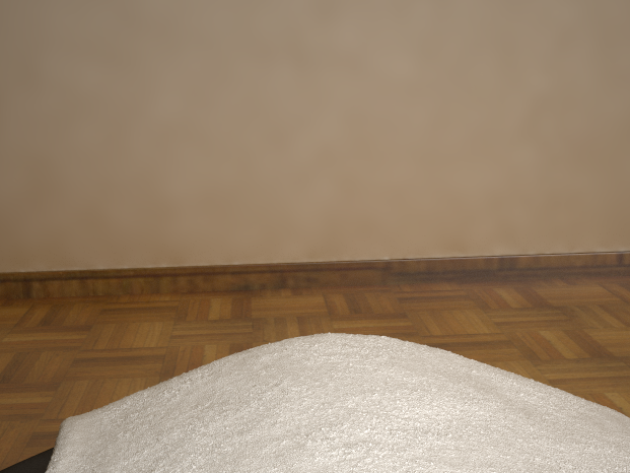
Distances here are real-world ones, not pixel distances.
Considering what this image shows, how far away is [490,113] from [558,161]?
0.33 m

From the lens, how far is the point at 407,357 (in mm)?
1128

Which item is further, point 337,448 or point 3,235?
point 3,235

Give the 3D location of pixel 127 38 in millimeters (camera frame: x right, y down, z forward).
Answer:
(-675, -712, 3178)

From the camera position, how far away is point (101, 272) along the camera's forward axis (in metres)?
3.34

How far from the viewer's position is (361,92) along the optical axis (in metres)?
3.29

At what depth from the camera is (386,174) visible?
336 centimetres

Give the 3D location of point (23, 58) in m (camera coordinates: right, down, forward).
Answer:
(-1.04, -0.63, 3.16)

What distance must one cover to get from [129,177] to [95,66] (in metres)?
0.42

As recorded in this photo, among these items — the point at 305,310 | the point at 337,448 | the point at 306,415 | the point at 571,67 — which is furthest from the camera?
the point at 571,67

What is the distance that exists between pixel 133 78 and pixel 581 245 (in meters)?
1.81

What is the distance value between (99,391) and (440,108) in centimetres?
164

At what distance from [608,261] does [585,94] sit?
2.15 ft

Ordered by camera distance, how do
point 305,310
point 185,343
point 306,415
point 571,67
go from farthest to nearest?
point 571,67 → point 305,310 → point 185,343 → point 306,415

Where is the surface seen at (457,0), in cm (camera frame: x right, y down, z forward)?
(53, -87, 325)

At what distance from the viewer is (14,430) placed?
218 centimetres

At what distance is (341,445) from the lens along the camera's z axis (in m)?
0.86

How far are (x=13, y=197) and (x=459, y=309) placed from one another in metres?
1.64

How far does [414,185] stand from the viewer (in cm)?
337

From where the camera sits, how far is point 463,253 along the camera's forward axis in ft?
11.3

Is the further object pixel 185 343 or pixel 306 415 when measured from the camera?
pixel 185 343

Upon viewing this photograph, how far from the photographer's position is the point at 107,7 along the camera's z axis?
315cm

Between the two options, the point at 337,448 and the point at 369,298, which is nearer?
the point at 337,448
